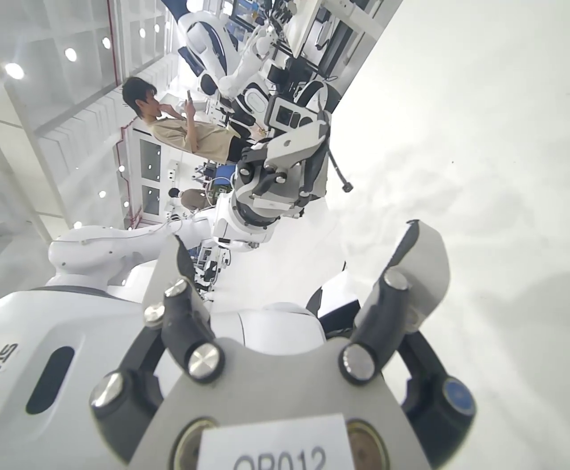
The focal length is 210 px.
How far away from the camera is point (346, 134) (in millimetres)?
420

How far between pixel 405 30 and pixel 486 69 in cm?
19.9

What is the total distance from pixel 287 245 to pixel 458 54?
6.683ft

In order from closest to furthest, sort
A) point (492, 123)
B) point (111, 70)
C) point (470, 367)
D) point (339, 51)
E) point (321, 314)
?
point (470, 367) < point (492, 123) < point (321, 314) < point (339, 51) < point (111, 70)

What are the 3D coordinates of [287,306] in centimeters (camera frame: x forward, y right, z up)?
(53.9, 0.0, -22.0)

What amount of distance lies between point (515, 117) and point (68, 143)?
5773 mm

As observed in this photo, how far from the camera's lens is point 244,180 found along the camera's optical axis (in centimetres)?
18.4

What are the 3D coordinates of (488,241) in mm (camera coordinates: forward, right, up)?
(181, 180, -15)

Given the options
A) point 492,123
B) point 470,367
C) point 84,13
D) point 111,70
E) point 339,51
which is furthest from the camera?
point 111,70

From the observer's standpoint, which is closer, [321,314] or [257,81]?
[321,314]

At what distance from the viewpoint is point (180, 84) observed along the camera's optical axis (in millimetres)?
5321

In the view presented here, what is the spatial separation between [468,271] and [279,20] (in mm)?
1464

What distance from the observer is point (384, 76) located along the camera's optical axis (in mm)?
355

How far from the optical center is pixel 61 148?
3615 mm

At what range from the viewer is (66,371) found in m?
0.263

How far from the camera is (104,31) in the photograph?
12.600 feet

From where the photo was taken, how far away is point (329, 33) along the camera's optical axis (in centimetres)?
214.2

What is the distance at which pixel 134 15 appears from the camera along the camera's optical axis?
4.094 metres

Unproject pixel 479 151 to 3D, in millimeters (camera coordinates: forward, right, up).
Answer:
(202, 193, 74)

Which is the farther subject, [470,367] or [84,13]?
[84,13]

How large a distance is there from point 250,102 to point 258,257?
6.859 feet

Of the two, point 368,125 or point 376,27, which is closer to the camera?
point 368,125

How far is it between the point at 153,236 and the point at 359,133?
20.97 inches
